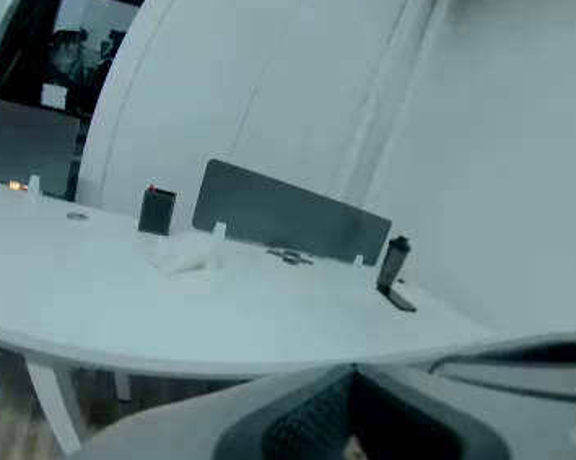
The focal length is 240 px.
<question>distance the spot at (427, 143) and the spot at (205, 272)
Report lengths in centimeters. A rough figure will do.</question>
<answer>117 cm</answer>
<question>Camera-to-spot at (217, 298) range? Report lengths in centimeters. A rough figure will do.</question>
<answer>48 cm</answer>
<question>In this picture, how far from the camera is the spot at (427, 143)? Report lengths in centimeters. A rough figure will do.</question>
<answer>109 cm</answer>
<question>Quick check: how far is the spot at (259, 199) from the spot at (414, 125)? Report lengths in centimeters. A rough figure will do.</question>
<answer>96 cm</answer>
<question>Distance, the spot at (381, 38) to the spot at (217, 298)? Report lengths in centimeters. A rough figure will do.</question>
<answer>147 cm</answer>
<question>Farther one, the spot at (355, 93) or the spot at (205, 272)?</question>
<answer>The spot at (355, 93)</answer>
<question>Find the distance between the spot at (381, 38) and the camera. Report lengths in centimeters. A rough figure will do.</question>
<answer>109 cm</answer>
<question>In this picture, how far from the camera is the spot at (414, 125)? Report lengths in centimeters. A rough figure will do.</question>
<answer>118 cm</answer>
